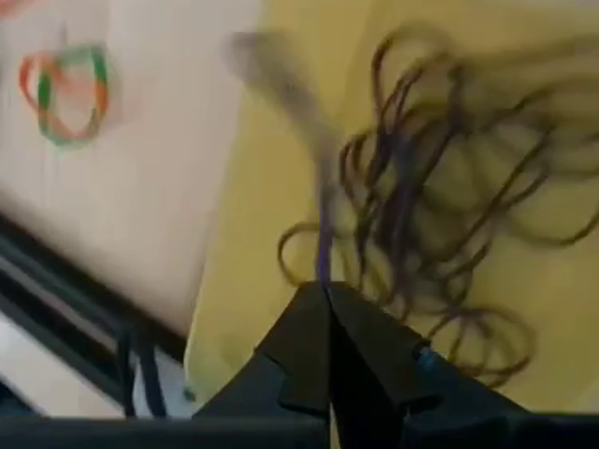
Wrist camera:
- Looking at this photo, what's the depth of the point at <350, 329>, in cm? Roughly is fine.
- Estimated at 8 cm.
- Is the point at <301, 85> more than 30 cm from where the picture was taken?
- no
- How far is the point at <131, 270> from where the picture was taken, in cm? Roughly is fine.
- I'd estimate 32 cm.
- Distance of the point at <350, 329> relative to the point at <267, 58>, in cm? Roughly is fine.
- It's about 17 cm.
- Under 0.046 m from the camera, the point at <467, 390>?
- no
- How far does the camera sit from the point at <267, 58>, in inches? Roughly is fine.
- The depth is 9 in.
